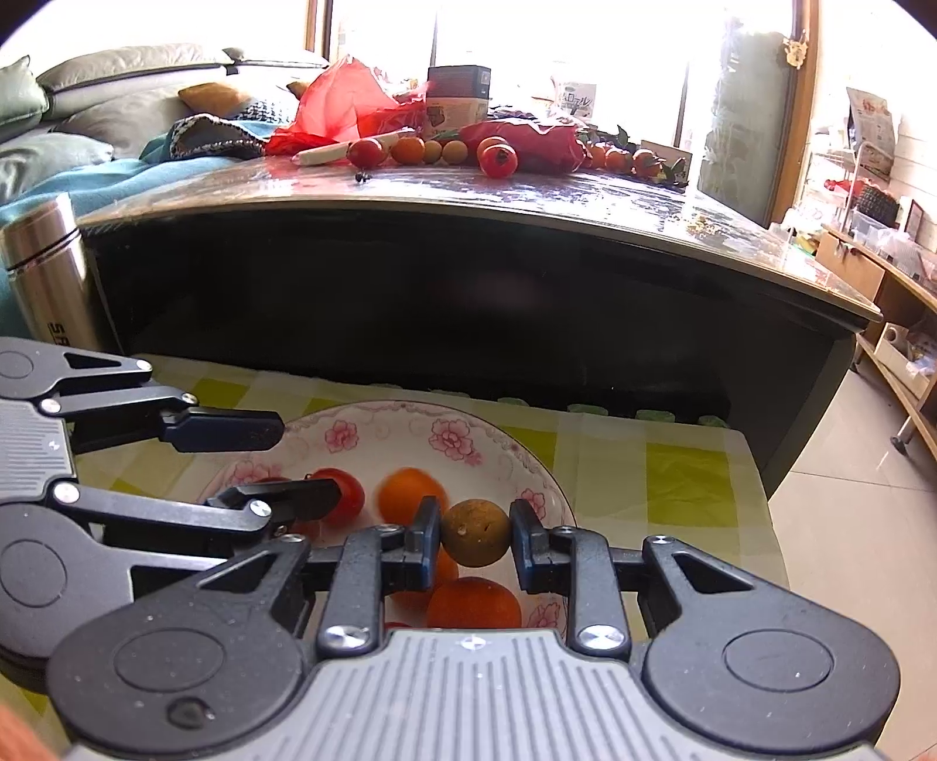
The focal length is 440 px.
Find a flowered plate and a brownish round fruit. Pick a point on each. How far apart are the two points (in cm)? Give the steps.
Flowered plate: pixel (410, 436), depth: about 23.9 cm
Brownish round fruit: pixel (475, 531), depth: about 12.8 cm
Offset in the image plane: about 4.0 cm
Depth offset = 23.9 - 12.8 = 11.1 cm
Distance = sqrt(offset in the image plane^2 + depth offset^2) = sqrt(4.0^2 + 11.1^2) = 11.8 cm
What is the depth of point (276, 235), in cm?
23.5
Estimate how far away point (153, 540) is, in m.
0.090
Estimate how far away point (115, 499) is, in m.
0.086
